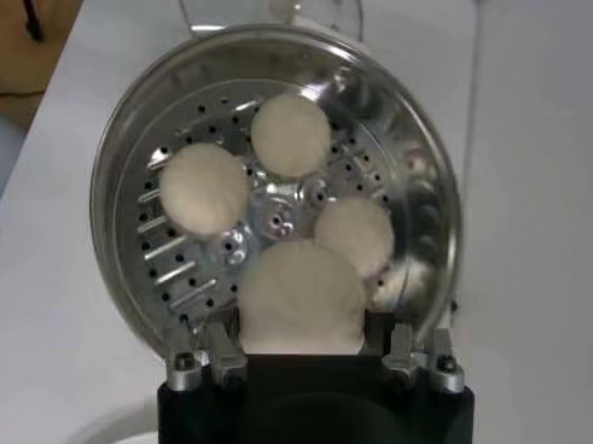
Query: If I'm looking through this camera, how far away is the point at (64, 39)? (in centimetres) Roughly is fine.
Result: Depth: 123 centimetres.
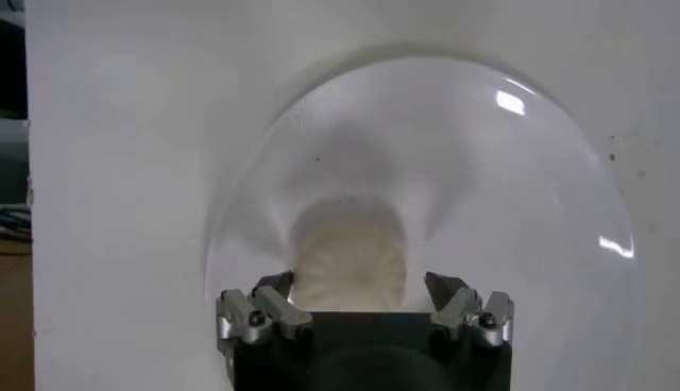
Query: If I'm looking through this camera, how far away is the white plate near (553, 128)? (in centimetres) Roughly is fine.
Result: Depth: 25 centimetres.
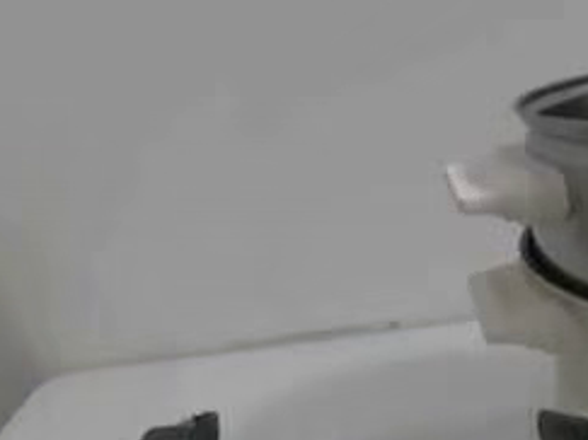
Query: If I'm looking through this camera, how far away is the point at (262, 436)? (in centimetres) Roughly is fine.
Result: Depth: 56 centimetres.
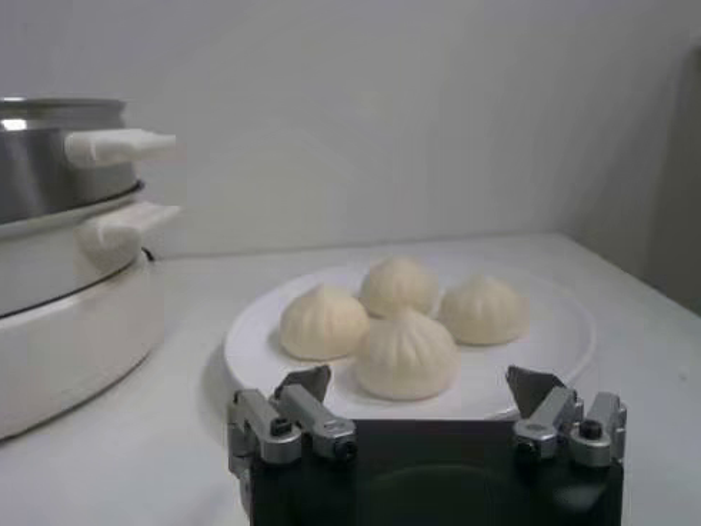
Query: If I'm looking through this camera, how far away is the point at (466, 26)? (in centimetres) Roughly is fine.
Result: Depth: 66 centimetres.
